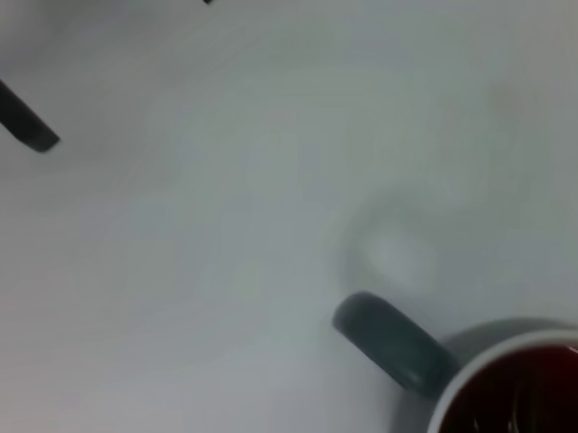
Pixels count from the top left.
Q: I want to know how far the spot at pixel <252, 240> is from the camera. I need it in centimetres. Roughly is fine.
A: 34 centimetres.
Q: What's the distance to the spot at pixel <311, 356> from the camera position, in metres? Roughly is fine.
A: 0.33 metres.
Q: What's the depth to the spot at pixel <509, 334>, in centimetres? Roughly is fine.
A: 32 centimetres.
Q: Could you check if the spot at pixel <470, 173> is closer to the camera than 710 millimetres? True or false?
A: True.
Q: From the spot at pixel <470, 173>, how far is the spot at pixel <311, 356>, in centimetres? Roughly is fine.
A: 9 centimetres.
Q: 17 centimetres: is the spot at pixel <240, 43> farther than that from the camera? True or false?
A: True.
